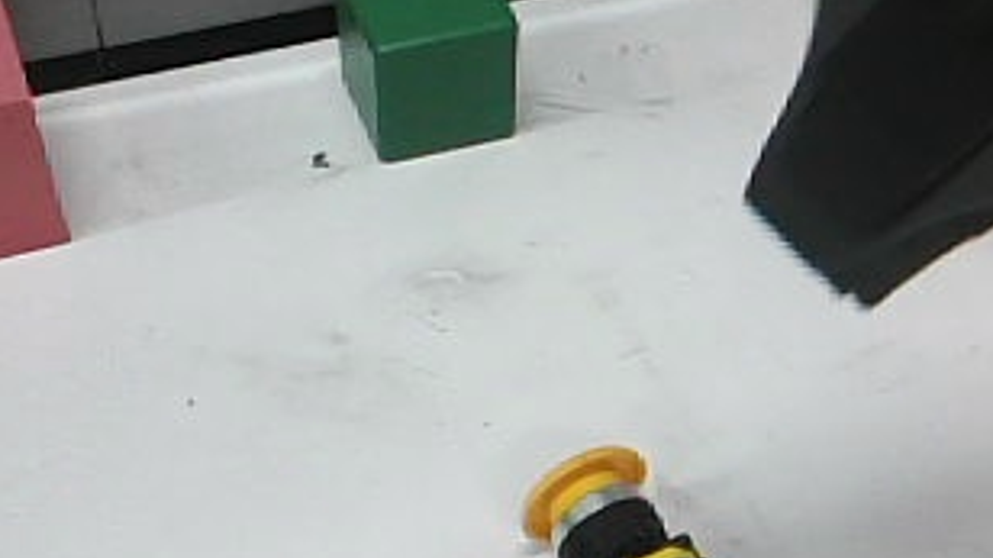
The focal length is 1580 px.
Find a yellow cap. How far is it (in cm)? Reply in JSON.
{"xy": [610, 466], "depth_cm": 41.5}
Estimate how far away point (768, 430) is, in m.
0.467
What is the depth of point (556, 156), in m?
0.534
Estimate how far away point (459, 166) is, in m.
0.527
